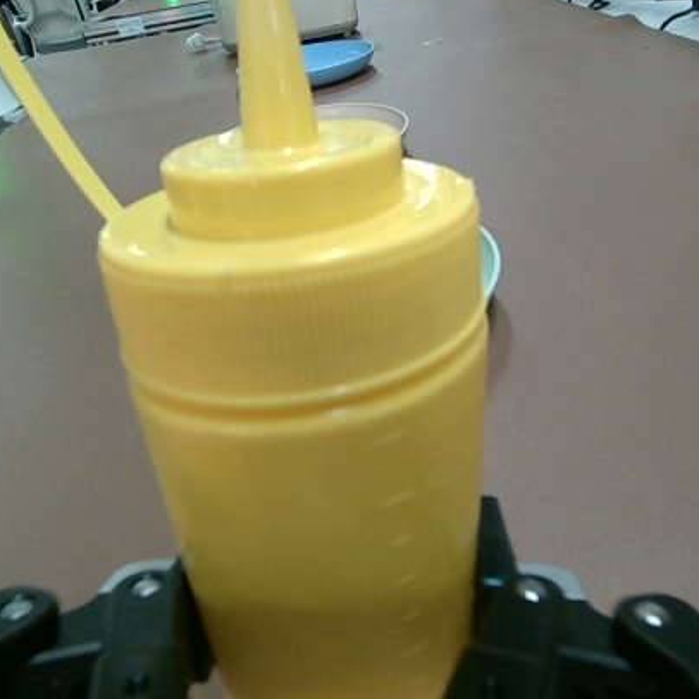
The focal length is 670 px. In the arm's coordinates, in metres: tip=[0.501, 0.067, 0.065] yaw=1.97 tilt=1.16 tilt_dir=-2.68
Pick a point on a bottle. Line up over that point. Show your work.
Bottle: pixel (295, 295)
Spot straight below the gripper: (406, 690)
Error right in the image ≈ 0.013 m (measured in the arm's xy plane; from this camera angle, the point appears left of the landing spot)
Error up in the image ≈ -0.048 m (measured in the arm's xy plane; from this camera angle, the point appears above the landing spot)
Image right, in the arm's axes = (cos(yaw), sin(yaw)) = (cos(1.97), sin(1.97)) = (-0.389, 0.921)
Image up, in the arm's axes = (-sin(yaw), cos(yaw)) = (-0.921, -0.389)
Move = error right · image right + error up · image up = 0.013 · (-0.389, 0.921) + (-0.048) · (-0.921, -0.389) = (0.039, 0.031) m
New position = tip + move = (0.501, 0.067) + (0.039, 0.031) = (0.540, 0.098) m
Distance to move = √(0.039² + 0.031²) = 0.050 m
Lined up before moving (within 0.02 m)? 0.050 ≥ 0.02, so no
